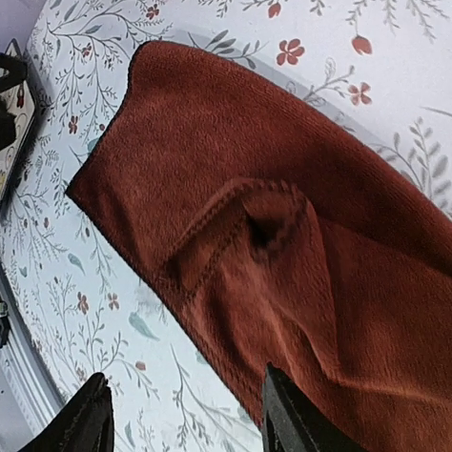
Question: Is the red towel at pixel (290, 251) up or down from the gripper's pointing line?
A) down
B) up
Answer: B)

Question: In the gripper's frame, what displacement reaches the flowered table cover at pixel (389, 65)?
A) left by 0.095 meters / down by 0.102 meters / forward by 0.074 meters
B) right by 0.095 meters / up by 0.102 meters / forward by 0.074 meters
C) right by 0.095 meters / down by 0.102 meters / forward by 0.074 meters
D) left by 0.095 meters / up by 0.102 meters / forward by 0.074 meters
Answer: B)

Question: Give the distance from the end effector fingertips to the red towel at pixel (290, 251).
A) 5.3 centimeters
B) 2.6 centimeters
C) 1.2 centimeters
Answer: A)

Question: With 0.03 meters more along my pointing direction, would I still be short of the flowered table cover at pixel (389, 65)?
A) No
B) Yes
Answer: B)

